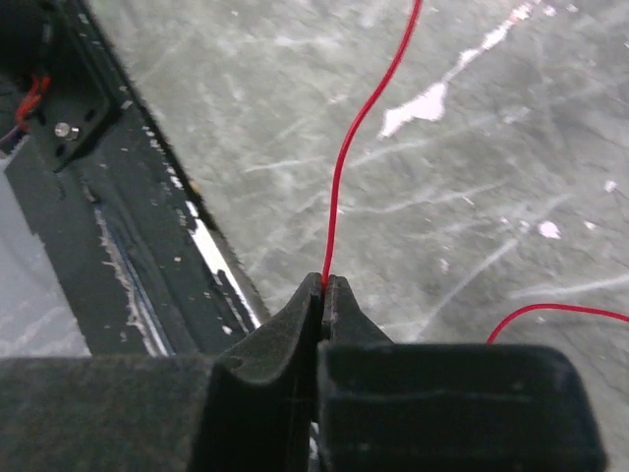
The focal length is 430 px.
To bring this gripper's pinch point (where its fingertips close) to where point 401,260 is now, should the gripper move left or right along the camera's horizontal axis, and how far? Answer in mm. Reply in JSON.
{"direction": "right", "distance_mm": 37}

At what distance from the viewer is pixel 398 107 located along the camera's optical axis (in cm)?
20.7

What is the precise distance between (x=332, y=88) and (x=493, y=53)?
0.265ft

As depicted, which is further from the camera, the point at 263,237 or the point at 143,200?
the point at 143,200

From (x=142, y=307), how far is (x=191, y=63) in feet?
0.50

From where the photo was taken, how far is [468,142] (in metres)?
0.19

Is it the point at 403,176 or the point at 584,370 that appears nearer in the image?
the point at 584,370

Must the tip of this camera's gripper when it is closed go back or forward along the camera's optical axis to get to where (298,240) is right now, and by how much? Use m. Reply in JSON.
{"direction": "forward", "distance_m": 0.077}

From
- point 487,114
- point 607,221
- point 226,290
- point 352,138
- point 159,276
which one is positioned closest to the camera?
point 607,221

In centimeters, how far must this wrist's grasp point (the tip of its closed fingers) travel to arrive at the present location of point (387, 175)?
8.1

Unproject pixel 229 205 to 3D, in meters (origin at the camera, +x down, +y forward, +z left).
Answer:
(-0.018, 0.249, 0.048)

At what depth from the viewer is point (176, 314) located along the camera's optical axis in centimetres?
25.7

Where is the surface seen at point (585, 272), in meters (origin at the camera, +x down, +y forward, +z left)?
(0.015, 0.166, -0.110)

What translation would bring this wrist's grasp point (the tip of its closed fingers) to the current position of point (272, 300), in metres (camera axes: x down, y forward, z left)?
(0.016, 0.082, 0.027)

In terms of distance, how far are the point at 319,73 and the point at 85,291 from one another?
0.673 feet

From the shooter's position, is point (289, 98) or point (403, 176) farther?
point (289, 98)

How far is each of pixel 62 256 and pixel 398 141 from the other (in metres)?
0.24

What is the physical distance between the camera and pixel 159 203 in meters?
0.27

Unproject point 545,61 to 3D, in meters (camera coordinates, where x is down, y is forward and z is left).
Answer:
(-0.076, 0.178, -0.101)

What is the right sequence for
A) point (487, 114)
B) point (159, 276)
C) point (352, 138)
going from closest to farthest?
point (487, 114), point (352, 138), point (159, 276)

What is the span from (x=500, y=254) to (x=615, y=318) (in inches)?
1.97

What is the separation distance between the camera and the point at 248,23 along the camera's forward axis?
0.830ft

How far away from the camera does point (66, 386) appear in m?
0.04

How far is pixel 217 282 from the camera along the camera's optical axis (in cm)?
24.7

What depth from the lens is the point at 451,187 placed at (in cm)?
19.3

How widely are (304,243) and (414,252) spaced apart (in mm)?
59

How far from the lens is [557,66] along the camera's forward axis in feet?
0.58
